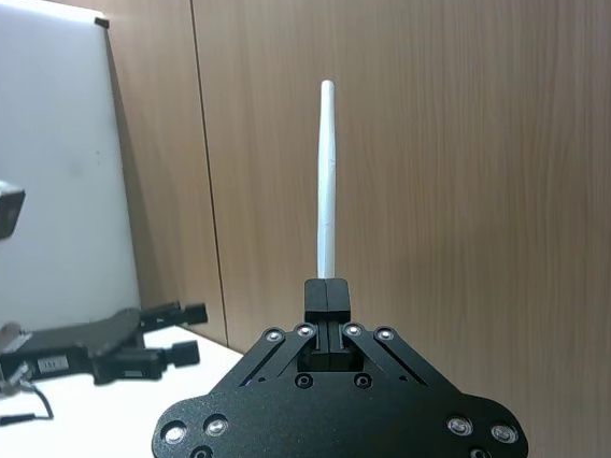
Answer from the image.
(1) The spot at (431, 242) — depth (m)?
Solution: 0.455m.
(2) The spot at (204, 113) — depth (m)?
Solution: 0.722m.
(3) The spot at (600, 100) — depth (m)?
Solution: 0.335m.
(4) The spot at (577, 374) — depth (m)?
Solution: 0.373m.
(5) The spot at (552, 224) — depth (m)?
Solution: 0.371m.
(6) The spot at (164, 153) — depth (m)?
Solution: 0.845m.
